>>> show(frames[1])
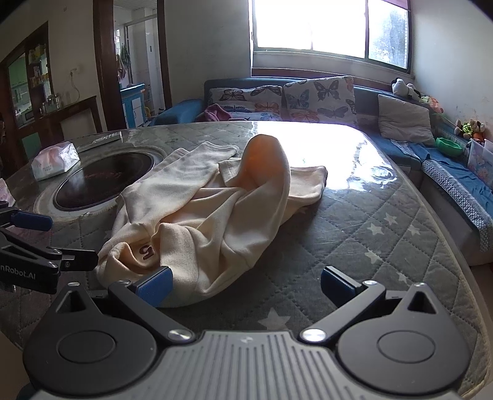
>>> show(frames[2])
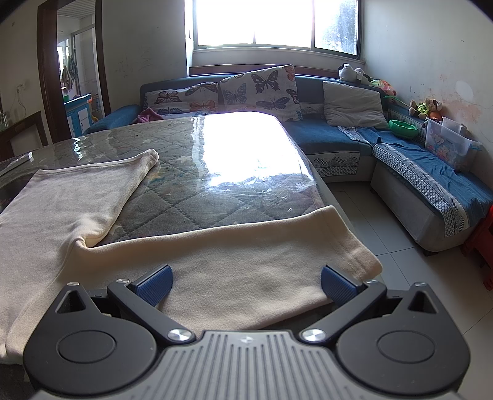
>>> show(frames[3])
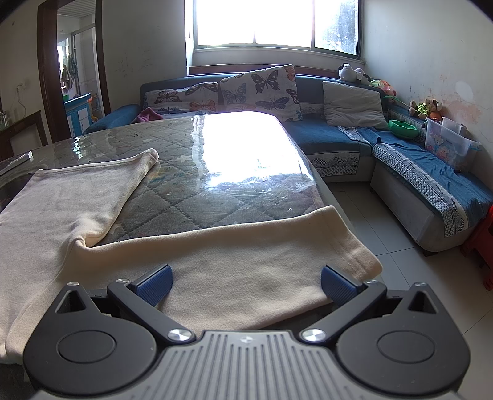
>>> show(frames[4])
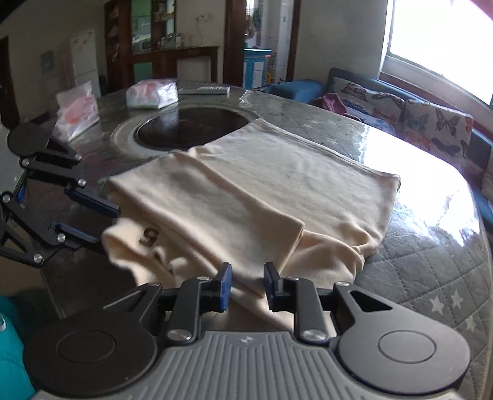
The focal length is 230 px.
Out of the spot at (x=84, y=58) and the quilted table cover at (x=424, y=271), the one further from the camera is the spot at (x=84, y=58).
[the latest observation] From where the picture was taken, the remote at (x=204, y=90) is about 609 millimeters away.
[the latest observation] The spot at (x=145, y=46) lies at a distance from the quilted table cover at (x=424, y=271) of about 5034 millimeters.
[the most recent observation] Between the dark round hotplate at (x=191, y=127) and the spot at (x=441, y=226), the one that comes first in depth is the spot at (x=441, y=226).
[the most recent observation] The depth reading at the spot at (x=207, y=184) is 244 millimeters.
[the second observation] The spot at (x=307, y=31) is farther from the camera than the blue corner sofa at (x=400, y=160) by 896 millimeters.
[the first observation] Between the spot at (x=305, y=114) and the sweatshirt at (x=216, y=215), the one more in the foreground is the sweatshirt at (x=216, y=215).
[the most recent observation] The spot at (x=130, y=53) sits 3002 millimeters from the camera.
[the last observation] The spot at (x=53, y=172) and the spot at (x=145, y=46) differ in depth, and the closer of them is the spot at (x=53, y=172).
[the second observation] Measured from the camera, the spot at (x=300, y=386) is 40 millimeters away.
